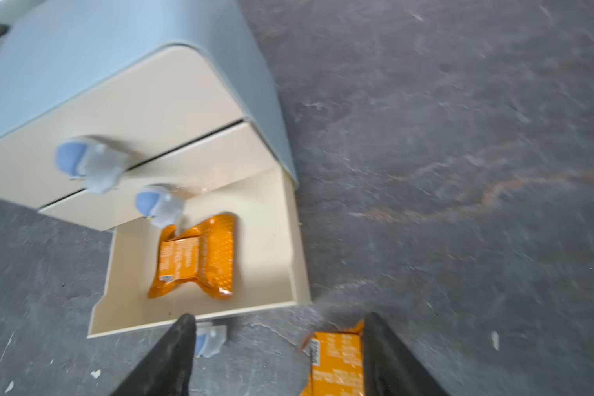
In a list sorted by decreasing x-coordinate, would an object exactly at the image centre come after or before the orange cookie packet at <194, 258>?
before
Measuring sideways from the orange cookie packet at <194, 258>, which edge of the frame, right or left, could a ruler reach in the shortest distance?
left
